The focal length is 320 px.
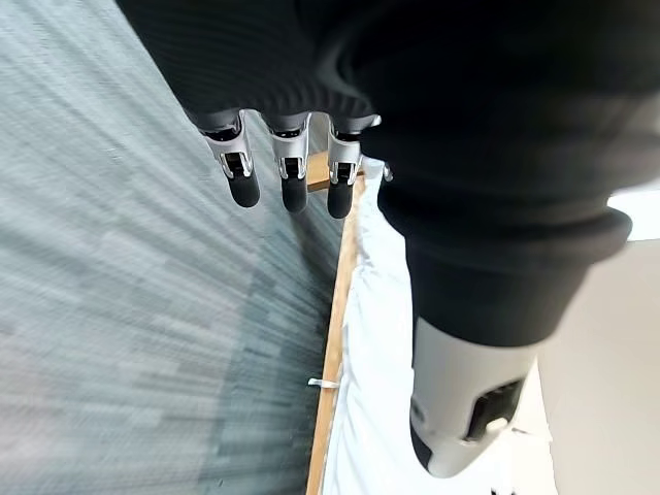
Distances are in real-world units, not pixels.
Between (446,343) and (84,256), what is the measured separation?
23.52 inches

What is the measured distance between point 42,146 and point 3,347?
0.919 ft

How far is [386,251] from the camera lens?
2.226ft

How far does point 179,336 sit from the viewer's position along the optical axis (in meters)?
0.64

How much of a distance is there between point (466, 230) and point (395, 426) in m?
0.52

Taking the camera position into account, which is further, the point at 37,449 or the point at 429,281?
the point at 37,449

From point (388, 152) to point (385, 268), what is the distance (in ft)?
1.98

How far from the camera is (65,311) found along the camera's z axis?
0.47m

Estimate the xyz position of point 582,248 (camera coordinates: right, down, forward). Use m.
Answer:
(0.038, -0.003, 0.050)

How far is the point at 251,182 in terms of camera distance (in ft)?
0.57

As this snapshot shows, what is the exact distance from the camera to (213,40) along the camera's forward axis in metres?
0.06

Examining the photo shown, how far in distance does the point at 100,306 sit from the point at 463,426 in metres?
0.60

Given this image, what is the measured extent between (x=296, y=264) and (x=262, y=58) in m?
0.97

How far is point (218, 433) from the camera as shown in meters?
0.70

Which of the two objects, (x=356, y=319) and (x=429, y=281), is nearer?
(x=429, y=281)

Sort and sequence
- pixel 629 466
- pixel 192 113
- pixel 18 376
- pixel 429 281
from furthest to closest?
pixel 629 466
pixel 18 376
pixel 192 113
pixel 429 281

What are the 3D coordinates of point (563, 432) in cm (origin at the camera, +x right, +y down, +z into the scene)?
(66.9, 49.2, 95.1)

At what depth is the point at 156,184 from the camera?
618mm

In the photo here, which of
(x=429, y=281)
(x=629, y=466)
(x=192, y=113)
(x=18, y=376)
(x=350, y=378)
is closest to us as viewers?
(x=429, y=281)

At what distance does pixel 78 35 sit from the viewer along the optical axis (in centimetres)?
51.2

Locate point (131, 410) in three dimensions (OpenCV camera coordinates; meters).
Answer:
(-0.342, 0.242, 0.539)

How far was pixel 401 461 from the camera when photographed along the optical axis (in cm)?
47.9

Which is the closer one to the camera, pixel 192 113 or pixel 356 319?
pixel 192 113
